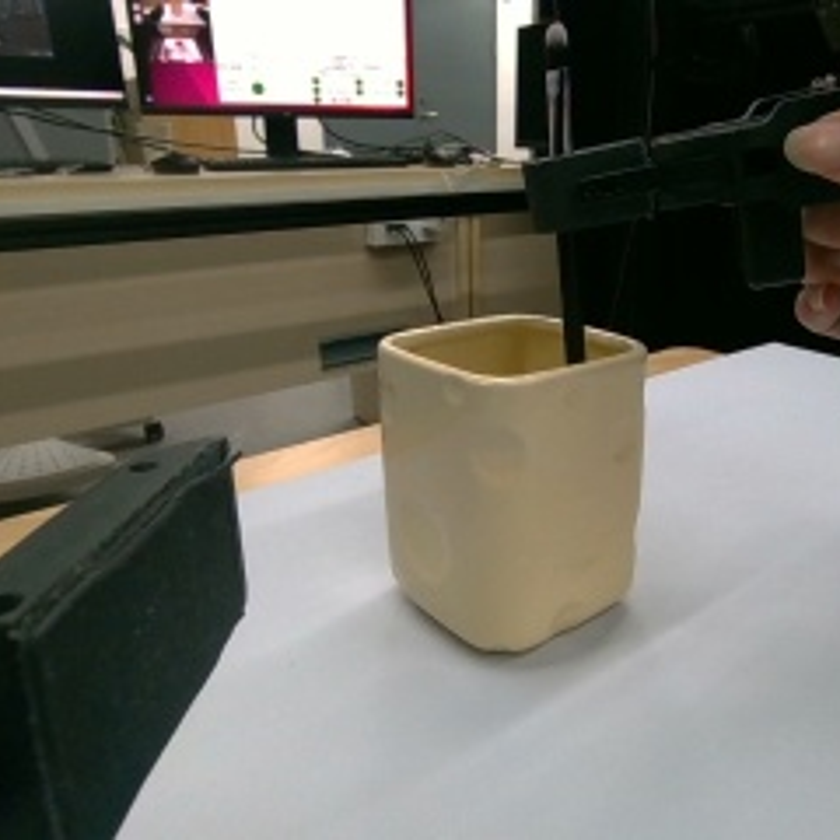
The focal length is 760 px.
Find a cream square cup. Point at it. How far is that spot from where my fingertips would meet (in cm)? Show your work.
Where the fingertips would meet: pixel (576, 470), depth ~ 11.4 cm
Cream square cup: pixel (512, 428), depth ~ 24.4 cm
Ahead = object depth - fingertip depth = 24.4 - 11.4 = 13.0 cm
Right of the fingertips ~ -0.9 cm
Down from the fingertips ~ -0.5 cm
Total distance = sqrt(ahead**2 + right**2 + down**2) = sqrt(13.0**2 + (-0.9)**2 + (-0.5)**2) = 13.0 cm
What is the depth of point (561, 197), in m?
0.242
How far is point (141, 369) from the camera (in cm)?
134.6
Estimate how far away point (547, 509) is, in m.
0.261
